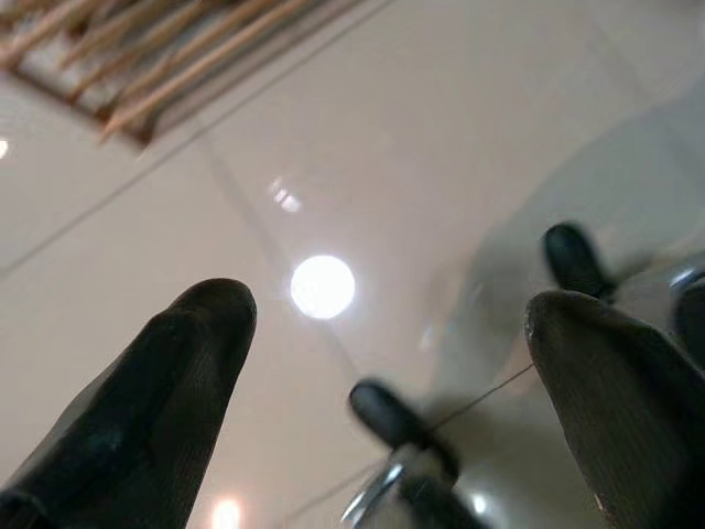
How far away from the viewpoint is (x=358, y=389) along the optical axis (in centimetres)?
65.4

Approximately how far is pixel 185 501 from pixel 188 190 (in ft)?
2.286

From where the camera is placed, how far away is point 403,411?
0.644 metres

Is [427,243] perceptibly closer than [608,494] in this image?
No

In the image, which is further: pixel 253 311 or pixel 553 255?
pixel 553 255

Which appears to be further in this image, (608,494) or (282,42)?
(282,42)

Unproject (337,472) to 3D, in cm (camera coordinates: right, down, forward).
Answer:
(-3.1, 31.2, 67.7)

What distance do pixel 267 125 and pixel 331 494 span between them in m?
0.574

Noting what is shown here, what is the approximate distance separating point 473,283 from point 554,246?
0.411 ft

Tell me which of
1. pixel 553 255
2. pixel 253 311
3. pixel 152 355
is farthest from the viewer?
pixel 553 255

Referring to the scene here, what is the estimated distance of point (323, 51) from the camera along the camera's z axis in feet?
2.245

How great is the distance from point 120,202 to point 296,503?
0.547 m

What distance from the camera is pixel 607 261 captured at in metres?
0.674

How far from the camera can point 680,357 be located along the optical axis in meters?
0.066

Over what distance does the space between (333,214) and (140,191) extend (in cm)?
31.3

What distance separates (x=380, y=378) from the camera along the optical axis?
668mm

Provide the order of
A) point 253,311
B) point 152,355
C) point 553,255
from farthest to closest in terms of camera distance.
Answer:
1. point 553,255
2. point 253,311
3. point 152,355

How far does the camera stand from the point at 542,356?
0.096 meters

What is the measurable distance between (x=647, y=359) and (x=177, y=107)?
753 mm

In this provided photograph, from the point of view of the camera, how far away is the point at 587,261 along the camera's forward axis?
0.617 meters

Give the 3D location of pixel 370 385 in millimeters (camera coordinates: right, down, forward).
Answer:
(18, 175, 658)

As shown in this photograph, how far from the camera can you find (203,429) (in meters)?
0.078

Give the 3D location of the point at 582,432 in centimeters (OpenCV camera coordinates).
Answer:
(4.1, 3.0, 8.1)
